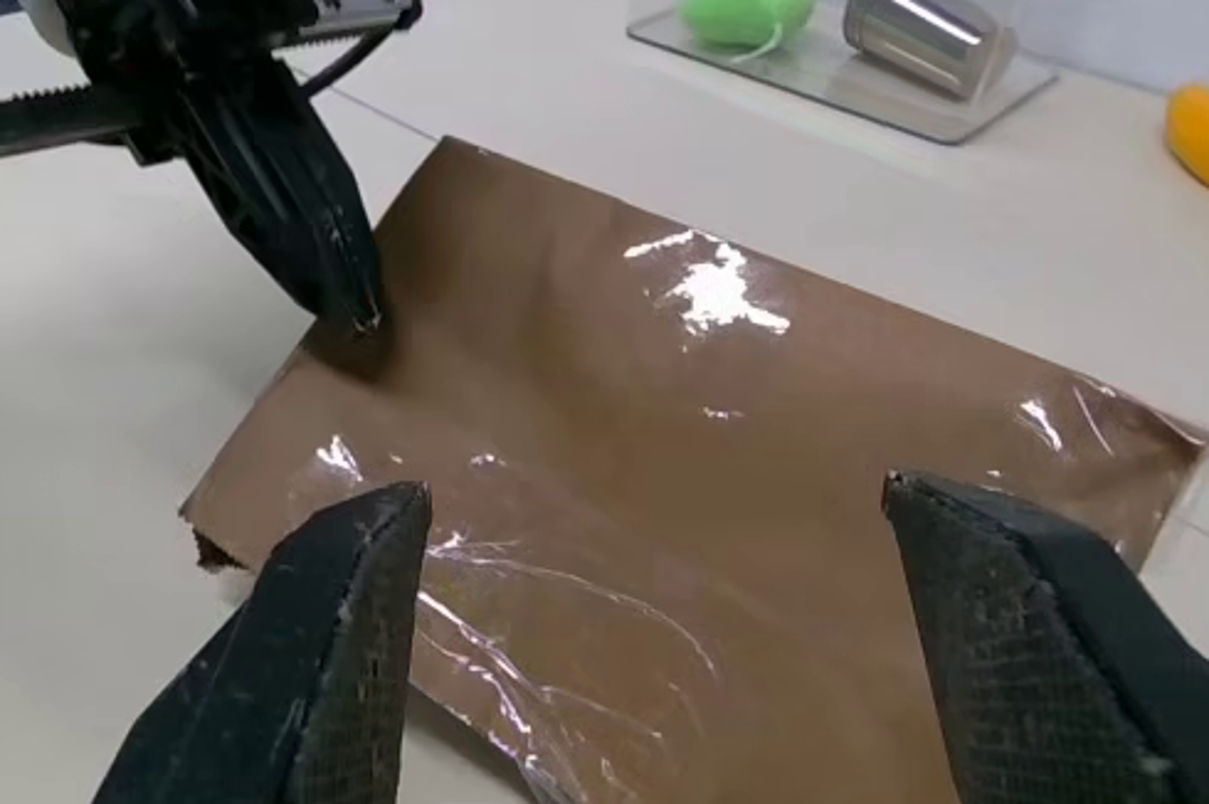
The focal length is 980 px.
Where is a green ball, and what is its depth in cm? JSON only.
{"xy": [748, 3], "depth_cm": 59.8}
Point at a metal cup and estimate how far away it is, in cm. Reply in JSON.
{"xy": [906, 20], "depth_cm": 57.8}
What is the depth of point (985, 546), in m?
0.080
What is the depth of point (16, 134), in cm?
22.6
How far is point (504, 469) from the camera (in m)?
0.239
